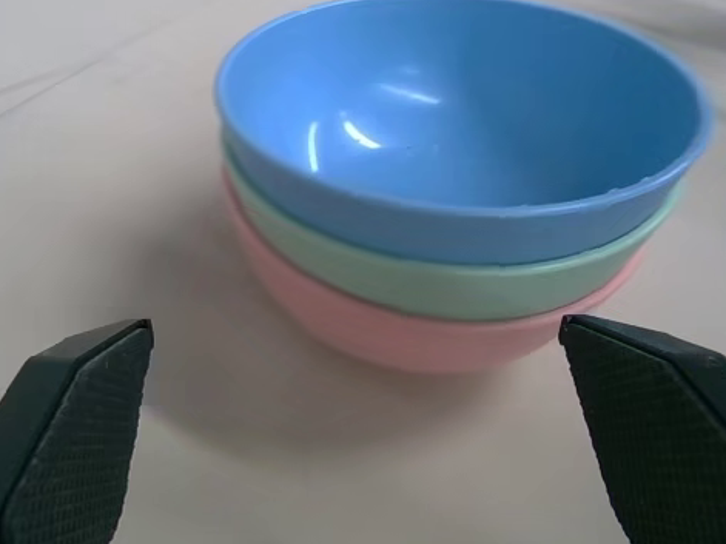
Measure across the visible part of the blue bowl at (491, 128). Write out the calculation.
Actual span ≈ 12.1 cm
Opposite edges: (224, 122), (708, 134)
Apparent span = √((708 - 224)² + (134 - 122)²) = 484 px
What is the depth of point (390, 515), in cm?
15.9
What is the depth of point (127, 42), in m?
0.338
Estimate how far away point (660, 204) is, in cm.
15.0
